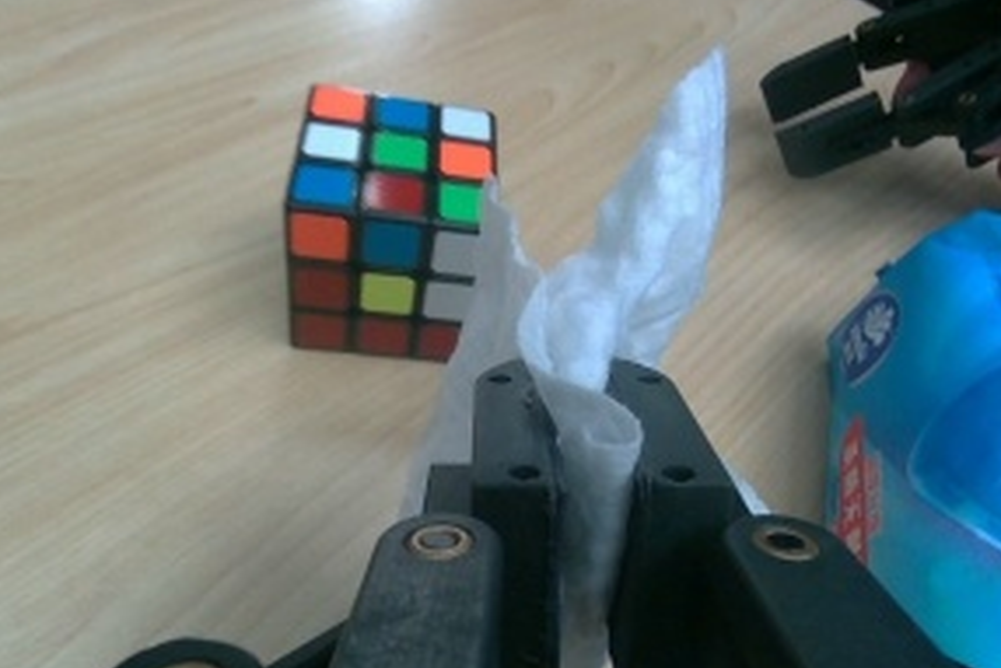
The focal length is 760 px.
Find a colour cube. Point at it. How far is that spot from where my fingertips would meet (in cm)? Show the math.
Where the fingertips would meet: at (561, 450), depth ≈ 11.4 cm
Colour cube: at (397, 155), depth ≈ 21.0 cm
Forward = object depth - fingertip depth = 21.0 - 11.4 = 9.6 cm
Right of the fingertips ≈ -3.7 cm
Down from the fingertips ≈ -7.5 cm
Distance = √(forward² + right² + down²) = √(9.6² + (-3.7)² + (-7.5)²) = 12.7 cm
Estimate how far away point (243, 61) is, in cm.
32.2
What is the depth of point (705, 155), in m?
0.110
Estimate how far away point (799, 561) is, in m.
0.068
